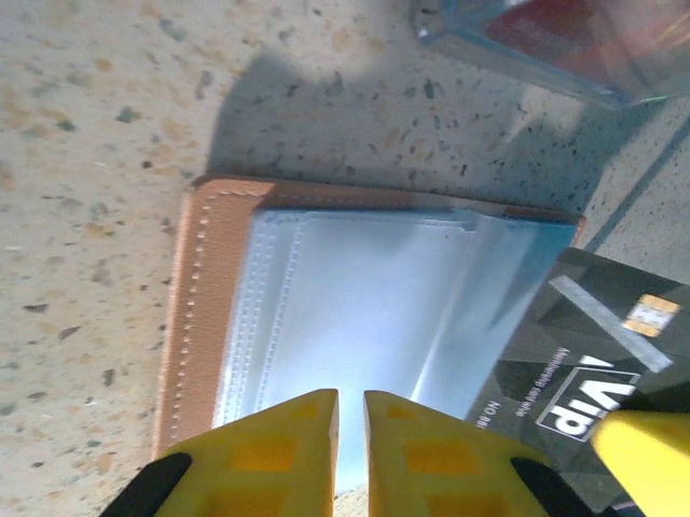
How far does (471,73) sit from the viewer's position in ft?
0.35

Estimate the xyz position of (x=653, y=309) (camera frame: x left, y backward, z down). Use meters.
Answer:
(-0.079, -0.106, 0.013)

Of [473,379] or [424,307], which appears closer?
[424,307]

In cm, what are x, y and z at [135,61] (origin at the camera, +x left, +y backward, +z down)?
(3.3, -6.5, -3.1)

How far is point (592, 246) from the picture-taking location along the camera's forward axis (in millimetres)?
201

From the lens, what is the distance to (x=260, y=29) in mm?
74

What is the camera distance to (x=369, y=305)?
0.348 feet

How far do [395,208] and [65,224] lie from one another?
2.66 inches

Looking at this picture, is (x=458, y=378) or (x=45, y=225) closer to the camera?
(x=45, y=225)

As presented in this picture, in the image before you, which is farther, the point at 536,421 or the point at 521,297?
the point at 521,297

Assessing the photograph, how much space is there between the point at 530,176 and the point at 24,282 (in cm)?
14.3

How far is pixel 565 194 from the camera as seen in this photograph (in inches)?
6.41

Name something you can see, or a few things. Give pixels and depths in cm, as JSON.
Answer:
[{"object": "black card", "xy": [589, 355], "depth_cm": 11.7}]

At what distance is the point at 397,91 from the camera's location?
9.6 centimetres

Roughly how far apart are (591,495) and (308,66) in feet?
0.49

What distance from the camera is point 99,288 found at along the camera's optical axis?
0.08m

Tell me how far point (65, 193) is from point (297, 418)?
0.06 meters

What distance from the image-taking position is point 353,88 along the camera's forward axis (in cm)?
9.0
